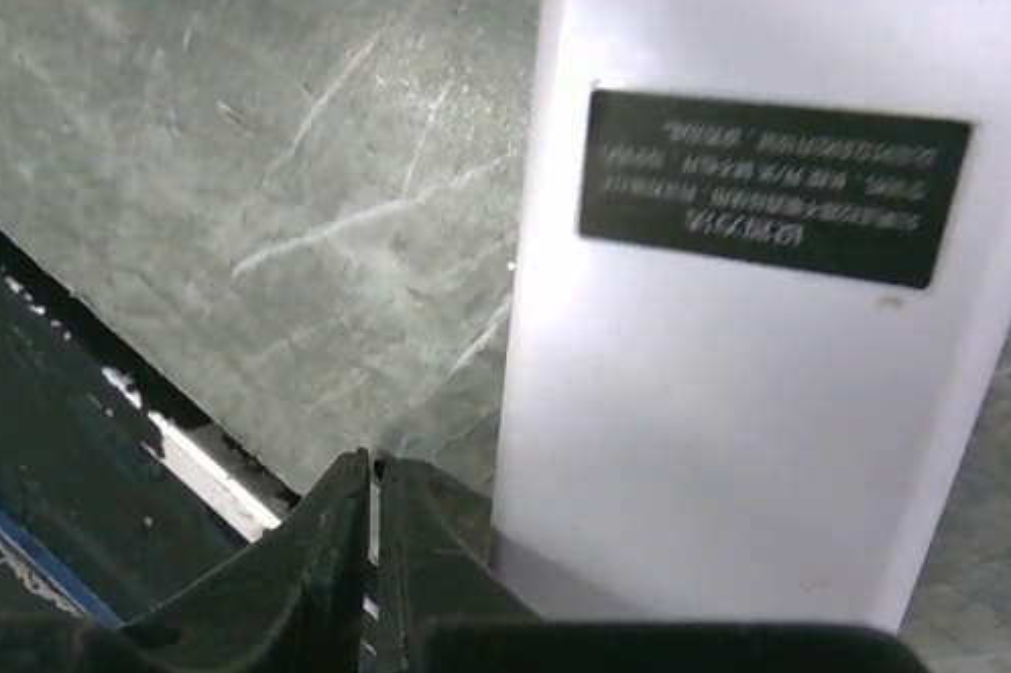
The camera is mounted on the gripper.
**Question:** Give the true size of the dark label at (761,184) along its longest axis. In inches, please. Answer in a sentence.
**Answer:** Tip to tip, the dark label at (761,184) measures about 1.4 inches.

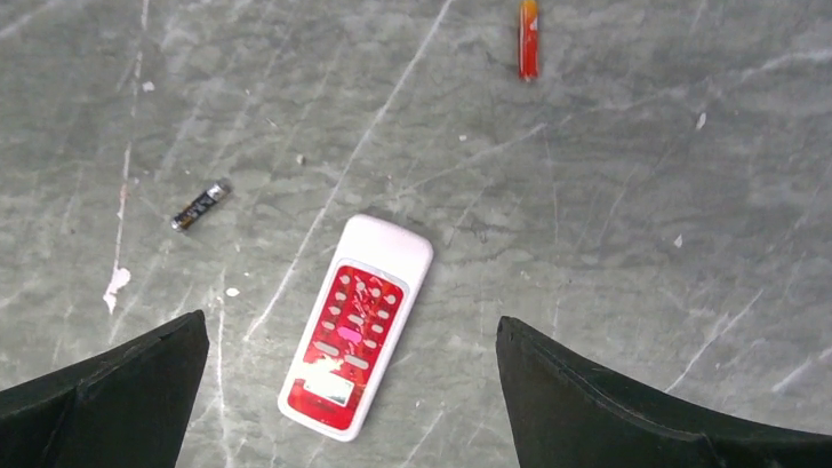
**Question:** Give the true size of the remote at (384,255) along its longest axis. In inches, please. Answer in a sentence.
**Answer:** Tip to tip, the remote at (384,255) measures about 5.2 inches.

